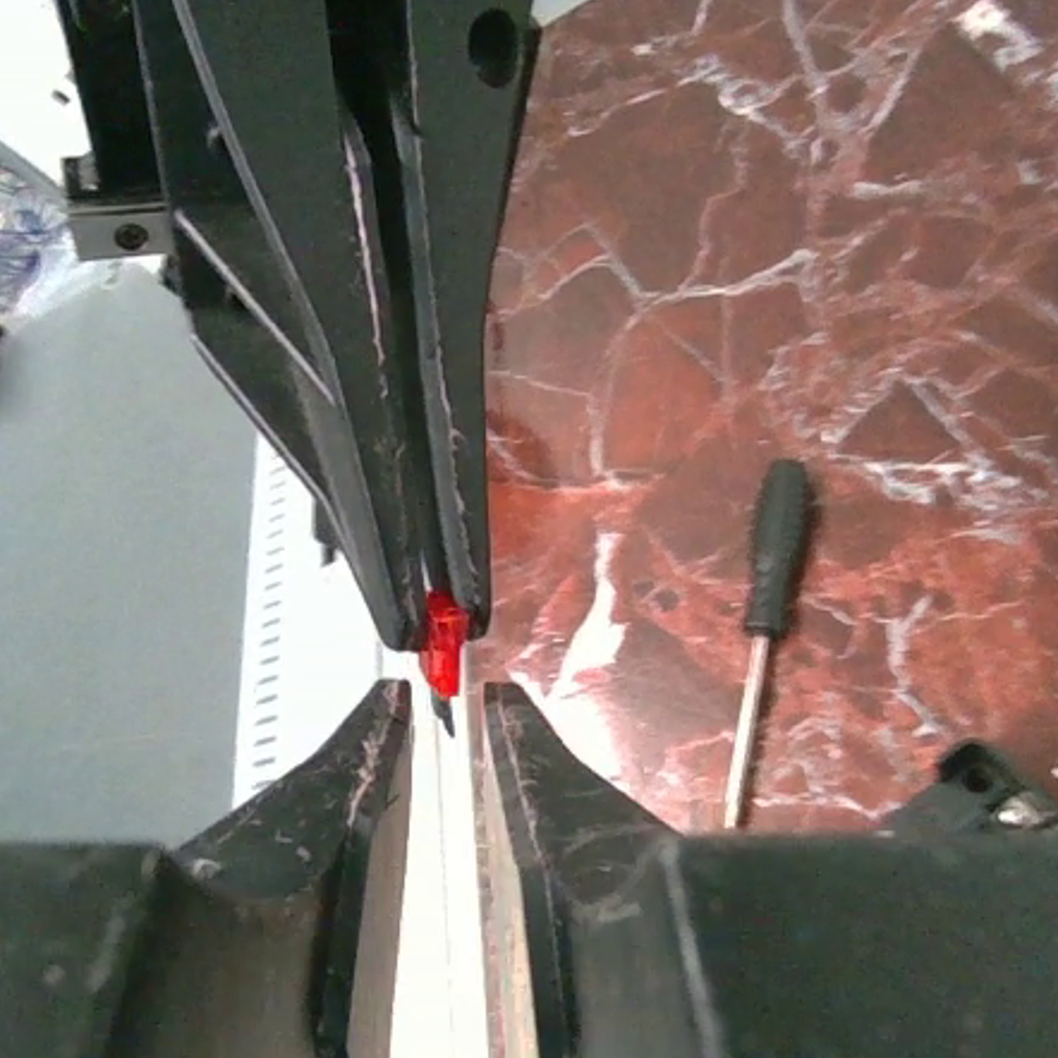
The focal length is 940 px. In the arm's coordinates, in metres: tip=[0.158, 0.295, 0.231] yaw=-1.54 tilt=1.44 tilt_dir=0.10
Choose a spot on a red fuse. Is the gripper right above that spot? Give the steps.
Red fuse: pixel (444, 618)
Going straight down, the gripper lands at: (418, 693)
Offset right in the image ≈ 0.012 m
Offset up in the image ≈ 0.003 m
Image right, in the arm's axes = (cos(yaw), sin(yaw)) = (cos(-1.54), sin(-1.54)) = (0.031, -1.000)
Image up, in the arm's axes = (-sin(yaw), cos(yaw)) = (1.000, 0.031)
Move = offset right × image right + offset up × image up = 0.012 × (0.031, -1.000) + 0.003 × (1.000, 0.031) = (0.003, -0.012) m
Goal = tip + move = (0.158, 0.295) + (0.003, -0.012) = (0.161, 0.283) m
Length of the move = √(0.003² + (-0.012)²) = 0.012 m
Lined up (within 0.02 m)? 0.012 < 0.02, so yes
